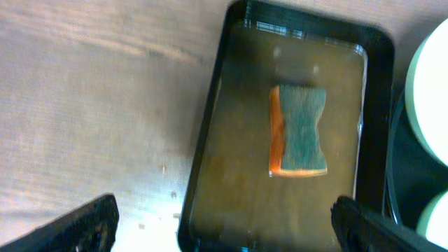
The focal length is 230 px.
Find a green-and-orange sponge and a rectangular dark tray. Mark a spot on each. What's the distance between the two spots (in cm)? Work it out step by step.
Green-and-orange sponge: at (298, 130), depth ≈ 23.1 cm
Rectangular dark tray: at (210, 140), depth ≈ 25.1 cm
Offset across the image ≈ 9.2 cm
Depth offset = 25.1 - 23.1 = 2.0 cm
Straight-line distance = √(offset across the image² + depth offset²) = √(9.2² + 2.0²) = 9.4 cm
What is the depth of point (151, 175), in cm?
24.4
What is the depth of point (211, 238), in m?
0.238
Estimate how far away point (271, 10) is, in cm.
25.1
